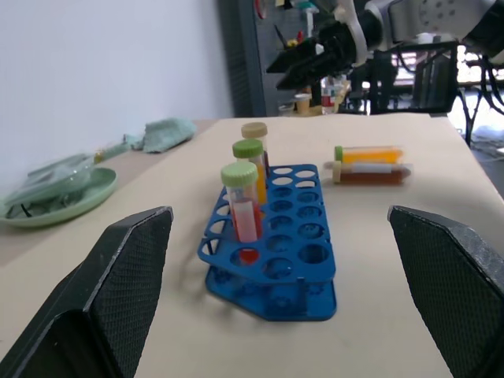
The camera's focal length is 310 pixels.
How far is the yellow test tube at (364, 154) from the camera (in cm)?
52.3
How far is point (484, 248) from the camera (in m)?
0.066
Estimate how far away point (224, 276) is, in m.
0.321
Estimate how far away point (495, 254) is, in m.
0.064
